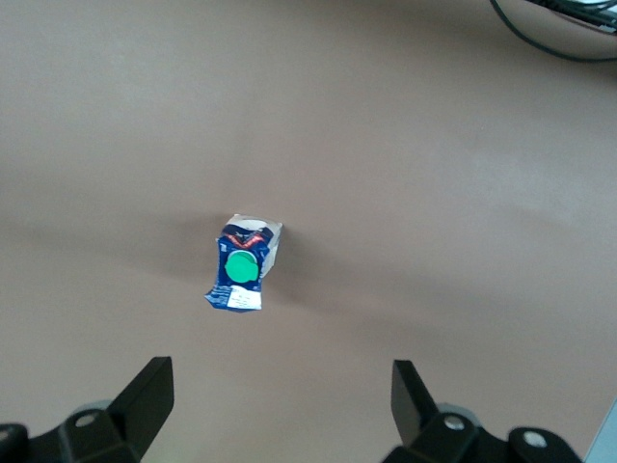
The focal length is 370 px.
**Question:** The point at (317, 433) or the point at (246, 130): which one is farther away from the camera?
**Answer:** The point at (317, 433)

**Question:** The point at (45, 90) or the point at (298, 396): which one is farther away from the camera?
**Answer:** The point at (298, 396)

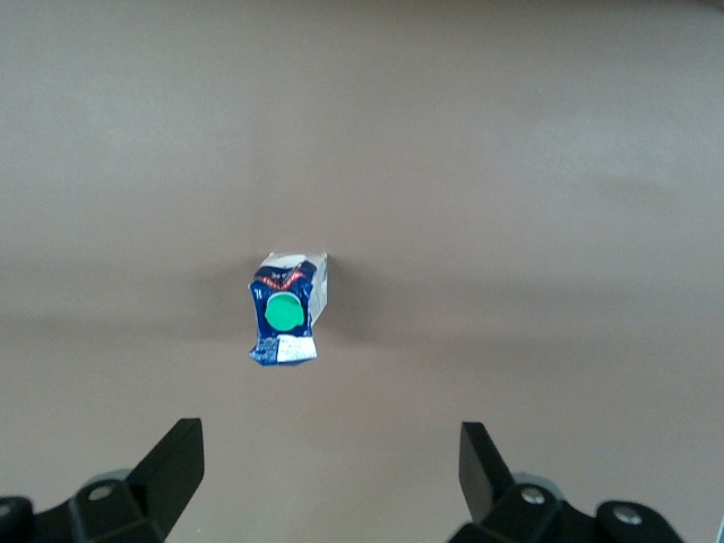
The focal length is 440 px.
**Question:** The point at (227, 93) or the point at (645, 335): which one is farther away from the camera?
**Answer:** The point at (645, 335)

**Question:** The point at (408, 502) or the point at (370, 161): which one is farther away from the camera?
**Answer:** The point at (408, 502)

